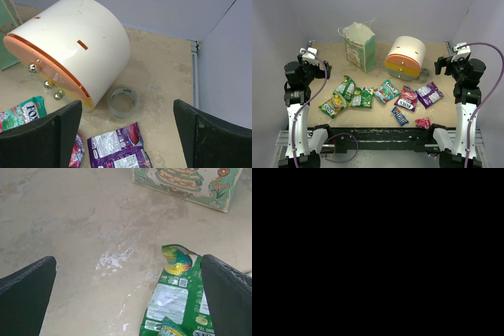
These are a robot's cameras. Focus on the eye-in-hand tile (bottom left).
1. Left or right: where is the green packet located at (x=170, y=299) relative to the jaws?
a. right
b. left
a
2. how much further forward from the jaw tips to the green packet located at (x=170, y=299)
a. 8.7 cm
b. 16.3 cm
a
